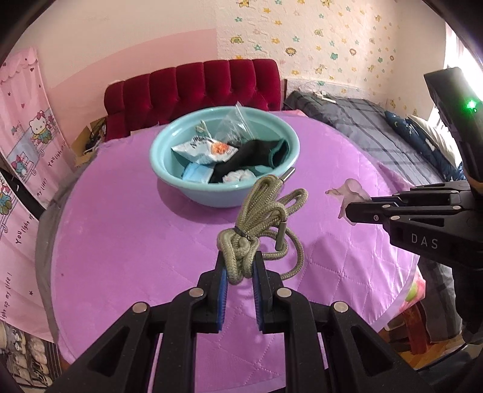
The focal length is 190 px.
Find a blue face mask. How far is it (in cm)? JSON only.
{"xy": [195, 172], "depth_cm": 32.5}
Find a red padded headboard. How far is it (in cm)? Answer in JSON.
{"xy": [148, 100], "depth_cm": 95.6}
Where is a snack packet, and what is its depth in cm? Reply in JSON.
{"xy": [203, 150], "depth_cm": 34.8}
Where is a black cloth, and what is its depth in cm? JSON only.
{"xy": [267, 153], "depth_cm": 27.6}
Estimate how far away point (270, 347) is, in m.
0.196
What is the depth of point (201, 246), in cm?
29.1
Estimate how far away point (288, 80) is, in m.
1.196
